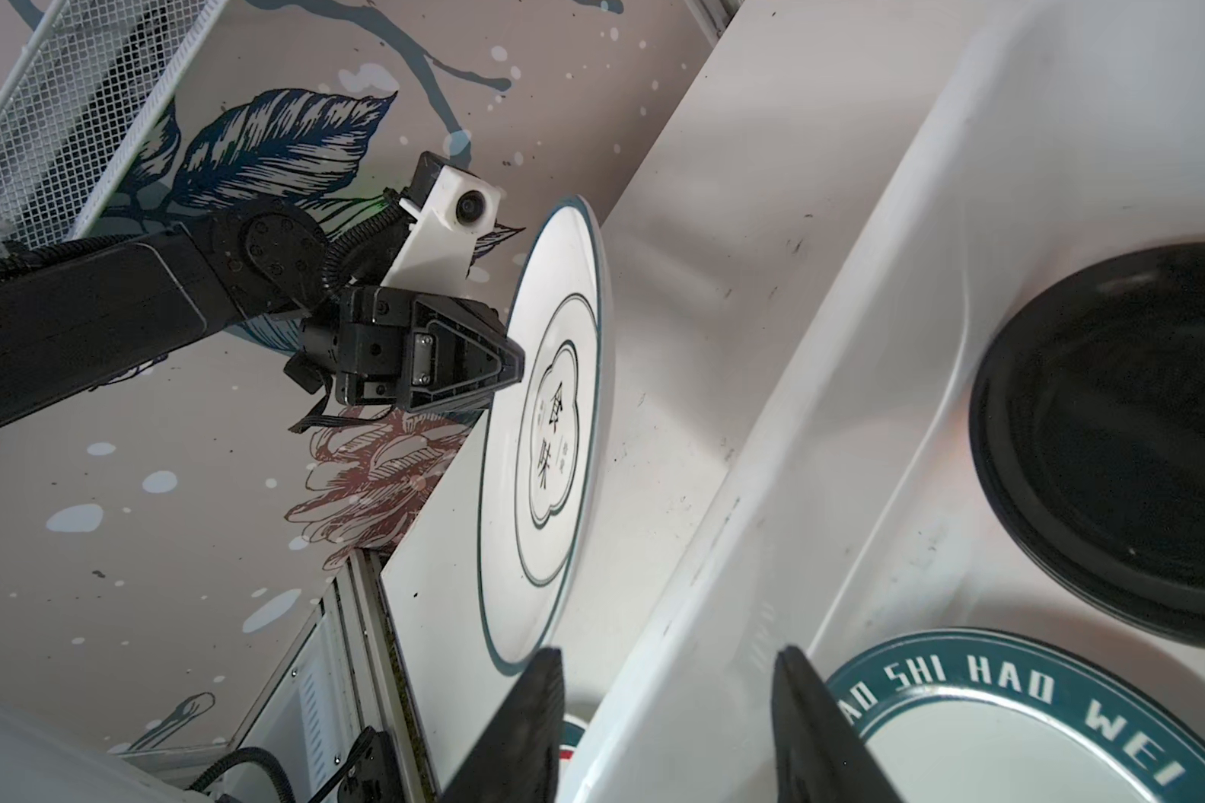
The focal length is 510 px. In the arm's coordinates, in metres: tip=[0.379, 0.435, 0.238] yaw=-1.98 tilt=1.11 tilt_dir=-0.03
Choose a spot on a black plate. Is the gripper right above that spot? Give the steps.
Black plate: at (1187, 444)
Spot straight below the gripper: (913, 680)
Gap right in the image ≈ 0.123 m
Gap up in the image ≈ 0.076 m
Image right, in the arm's axes = (cos(yaw), sin(yaw)) = (cos(-1.98), sin(-1.98)) = (-0.398, -0.917)
Image up, in the arm's axes = (-sin(yaw), cos(yaw)) = (0.917, -0.398)
Move = gap right * image right + gap up * image up = 0.123 * (-0.398, -0.917) + 0.076 * (0.917, -0.398) = (0.021, -0.143) m
Target = tip + move = (0.379, 0.435) + (0.021, -0.143) = (0.400, 0.292) m
Length of the move = sqrt(0.021^2 + (-0.143)^2) = 0.145 m
Lined up (within 0.02 m)? 0.145 >= 0.02, so no
